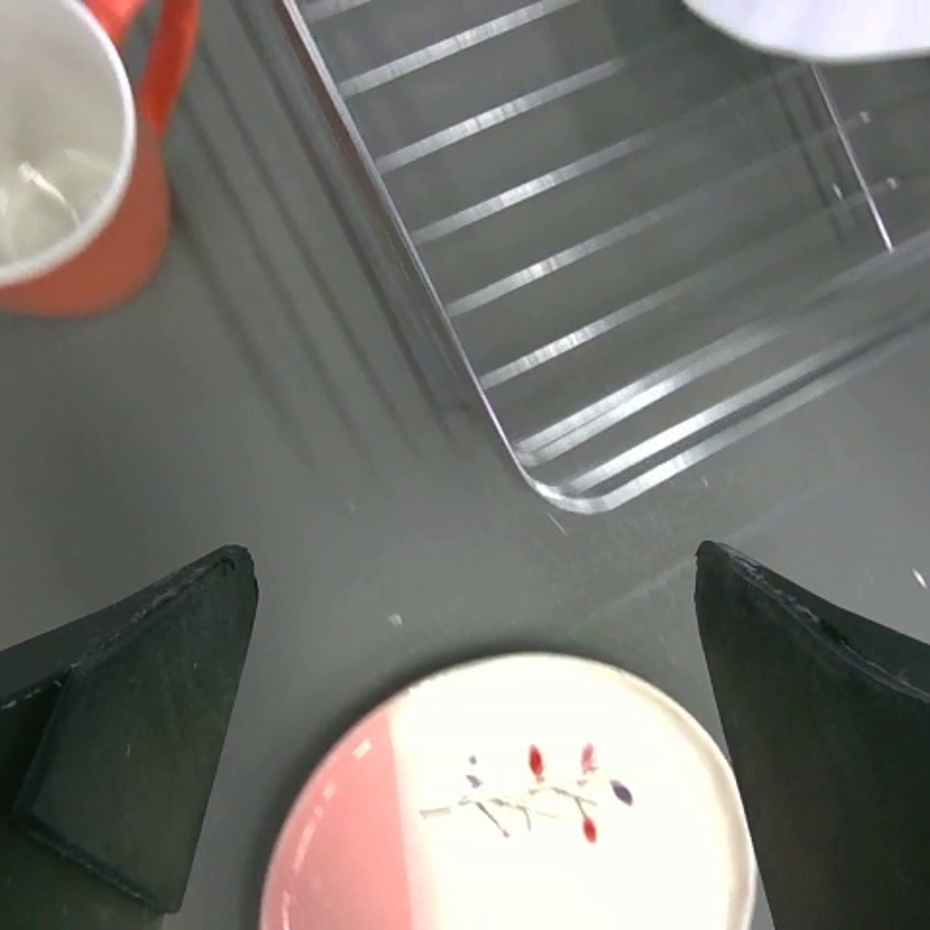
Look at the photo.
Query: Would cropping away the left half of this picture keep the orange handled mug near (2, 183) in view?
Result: No.
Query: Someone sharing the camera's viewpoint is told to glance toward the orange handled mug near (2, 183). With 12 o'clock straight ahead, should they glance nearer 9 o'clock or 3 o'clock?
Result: 9 o'clock.
